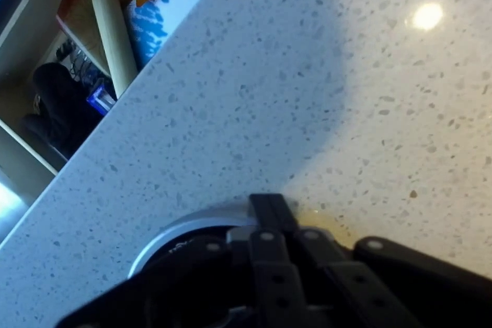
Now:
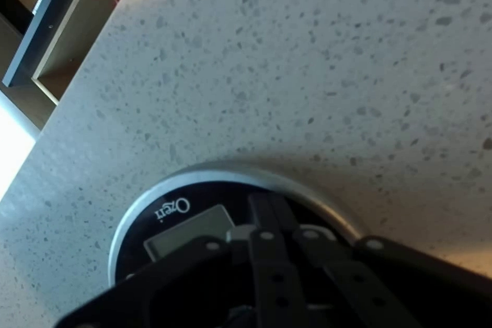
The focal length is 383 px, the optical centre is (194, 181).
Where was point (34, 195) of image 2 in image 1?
[43, 236]
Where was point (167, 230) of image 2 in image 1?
hidden
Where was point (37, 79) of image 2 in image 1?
out of view
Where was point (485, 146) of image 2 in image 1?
[411, 195]
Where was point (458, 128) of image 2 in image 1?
[394, 183]
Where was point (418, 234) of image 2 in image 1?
hidden
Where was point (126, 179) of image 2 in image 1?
[135, 221]
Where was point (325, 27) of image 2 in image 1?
[303, 111]
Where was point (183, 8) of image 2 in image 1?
[192, 88]
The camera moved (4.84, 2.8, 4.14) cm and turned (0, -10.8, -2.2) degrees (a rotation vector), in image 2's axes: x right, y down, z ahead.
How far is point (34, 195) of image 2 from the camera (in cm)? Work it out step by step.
Match in image 1: (43, 236)
Lens distortion: small
Without the rotation = (43, 236) rotated by (0, 10.8, 2.2) degrees = (120, 229)
Parallax in x = 120 − 34 = 86 px
Pixels from centre = 120 − 194 = -74 px
Depth = (focal length × move right − pixels from centre × move ahead) / parallax = (383 × 4.84 − (-74) × 4.14) / 86 = (1853.72 − (-306.36)) / 86 = 2160.08 / 86 = 25.1 cm
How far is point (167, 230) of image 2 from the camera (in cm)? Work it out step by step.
Match in image 1: hidden, so can't triangulate
Depth ≈ 20.0 cm
